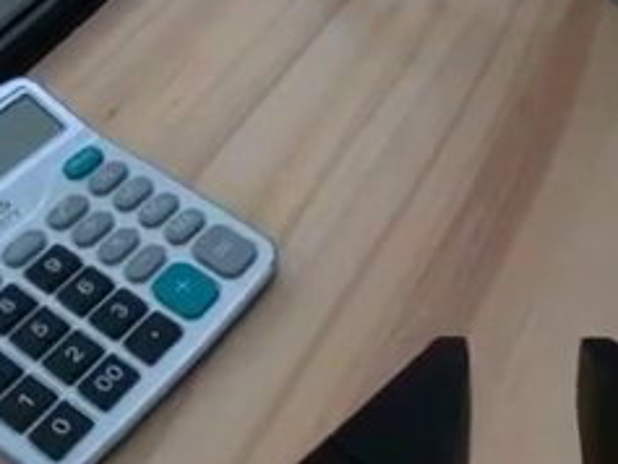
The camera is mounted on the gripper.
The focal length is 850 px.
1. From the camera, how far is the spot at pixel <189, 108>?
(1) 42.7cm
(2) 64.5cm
(1)
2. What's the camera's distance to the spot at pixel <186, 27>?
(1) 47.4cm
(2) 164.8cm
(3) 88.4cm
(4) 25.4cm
(1)
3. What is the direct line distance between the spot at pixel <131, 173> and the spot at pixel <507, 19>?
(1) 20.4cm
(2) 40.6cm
(1)
